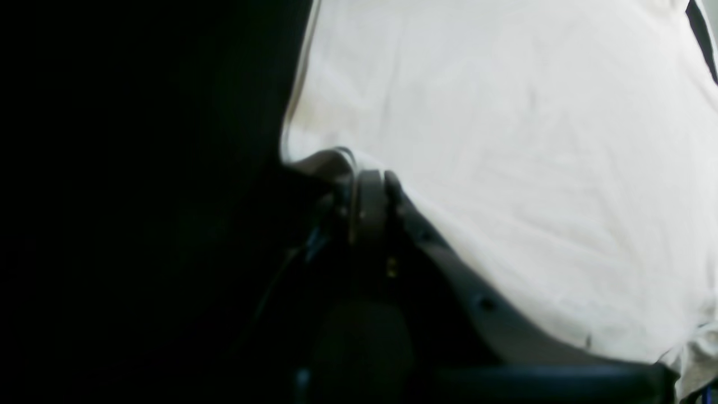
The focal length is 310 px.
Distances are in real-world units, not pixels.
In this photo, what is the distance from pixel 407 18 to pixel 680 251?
392mm

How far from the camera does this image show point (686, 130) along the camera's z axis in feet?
1.227

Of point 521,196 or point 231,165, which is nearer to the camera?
point 231,165

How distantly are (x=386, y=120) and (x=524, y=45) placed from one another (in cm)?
16.8

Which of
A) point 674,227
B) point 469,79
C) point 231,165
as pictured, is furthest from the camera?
point 674,227

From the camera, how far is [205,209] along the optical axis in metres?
0.167

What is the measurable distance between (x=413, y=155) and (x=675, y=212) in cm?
34.5

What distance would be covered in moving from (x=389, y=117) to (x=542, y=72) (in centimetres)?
17.4

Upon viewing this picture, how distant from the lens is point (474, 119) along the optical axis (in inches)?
9.42

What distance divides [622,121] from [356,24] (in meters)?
0.305

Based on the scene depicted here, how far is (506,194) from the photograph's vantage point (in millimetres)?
247

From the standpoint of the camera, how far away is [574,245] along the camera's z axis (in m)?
0.272

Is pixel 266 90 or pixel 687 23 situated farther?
pixel 687 23

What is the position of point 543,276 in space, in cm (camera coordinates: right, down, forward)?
(15.0, 6.0, 25.5)

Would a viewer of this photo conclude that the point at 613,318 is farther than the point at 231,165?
Yes

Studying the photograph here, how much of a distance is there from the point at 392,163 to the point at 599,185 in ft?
0.742

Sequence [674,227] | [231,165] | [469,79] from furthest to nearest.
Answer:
[674,227], [469,79], [231,165]

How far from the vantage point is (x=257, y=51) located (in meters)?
0.184

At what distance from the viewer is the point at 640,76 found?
34.6cm

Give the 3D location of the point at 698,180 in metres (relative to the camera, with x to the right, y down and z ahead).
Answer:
(0.415, -0.030, 0.371)

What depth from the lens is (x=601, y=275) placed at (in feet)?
0.927

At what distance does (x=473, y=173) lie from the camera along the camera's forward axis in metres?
0.235

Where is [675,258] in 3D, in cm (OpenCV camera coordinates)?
(34.4, 5.9, 33.1)
